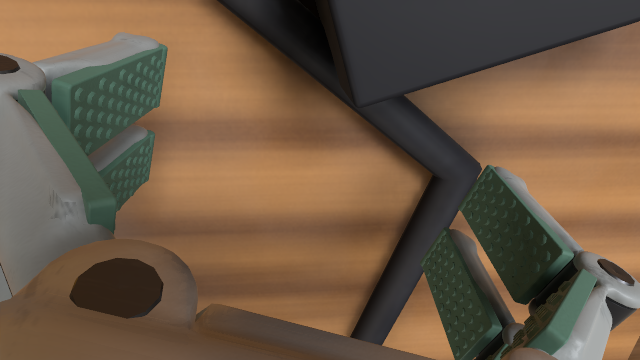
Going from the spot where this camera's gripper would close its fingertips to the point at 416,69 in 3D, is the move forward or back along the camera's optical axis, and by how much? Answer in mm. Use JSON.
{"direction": "back", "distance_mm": 24}

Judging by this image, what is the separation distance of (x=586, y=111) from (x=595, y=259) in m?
0.112

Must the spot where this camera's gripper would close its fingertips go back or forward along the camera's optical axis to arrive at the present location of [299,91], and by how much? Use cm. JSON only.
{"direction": "forward", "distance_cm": 2.5}

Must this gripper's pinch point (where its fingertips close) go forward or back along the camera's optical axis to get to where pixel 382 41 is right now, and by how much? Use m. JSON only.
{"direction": "back", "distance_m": 0.028}

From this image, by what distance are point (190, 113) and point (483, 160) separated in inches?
5.50

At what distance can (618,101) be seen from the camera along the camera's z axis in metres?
0.167

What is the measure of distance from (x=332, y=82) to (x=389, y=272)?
0.346ft

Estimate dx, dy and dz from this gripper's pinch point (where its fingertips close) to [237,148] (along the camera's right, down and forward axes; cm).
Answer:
(-3.6, -1.1, 3.4)

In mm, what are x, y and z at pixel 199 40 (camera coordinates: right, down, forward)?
(-49, -56, 143)

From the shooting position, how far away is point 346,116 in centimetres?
16.0

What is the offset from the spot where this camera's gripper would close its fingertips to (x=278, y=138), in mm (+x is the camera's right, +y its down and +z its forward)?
(-17, -16, 33)

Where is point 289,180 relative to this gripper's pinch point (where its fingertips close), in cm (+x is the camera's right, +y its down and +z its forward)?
(-1.3, 0.3, 4.2)

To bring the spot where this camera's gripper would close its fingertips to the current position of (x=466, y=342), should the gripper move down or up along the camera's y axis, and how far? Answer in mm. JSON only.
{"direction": "down", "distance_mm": 53}

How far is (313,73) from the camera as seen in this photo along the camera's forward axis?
141 mm

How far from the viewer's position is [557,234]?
96 millimetres

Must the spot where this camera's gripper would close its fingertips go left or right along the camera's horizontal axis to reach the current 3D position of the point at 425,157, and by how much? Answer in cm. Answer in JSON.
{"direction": "right", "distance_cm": 4.9}

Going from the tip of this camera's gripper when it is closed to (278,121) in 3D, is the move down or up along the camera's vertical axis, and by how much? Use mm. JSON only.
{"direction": "up", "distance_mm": 23}

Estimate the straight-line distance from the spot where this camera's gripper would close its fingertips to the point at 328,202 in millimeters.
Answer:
51

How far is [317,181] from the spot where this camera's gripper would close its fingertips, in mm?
44

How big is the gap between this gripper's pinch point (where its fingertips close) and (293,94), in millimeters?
44
